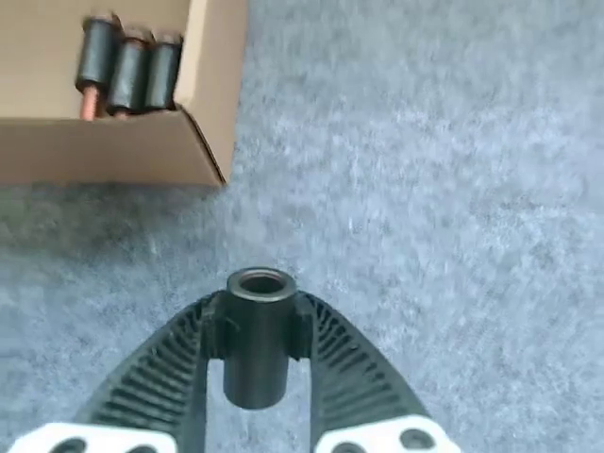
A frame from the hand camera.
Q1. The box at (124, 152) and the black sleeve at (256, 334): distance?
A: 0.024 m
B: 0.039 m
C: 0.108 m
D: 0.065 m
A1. C

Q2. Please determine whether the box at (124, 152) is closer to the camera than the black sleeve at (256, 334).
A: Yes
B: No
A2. B

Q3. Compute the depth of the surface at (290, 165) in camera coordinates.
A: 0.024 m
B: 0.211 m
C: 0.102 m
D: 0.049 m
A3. B

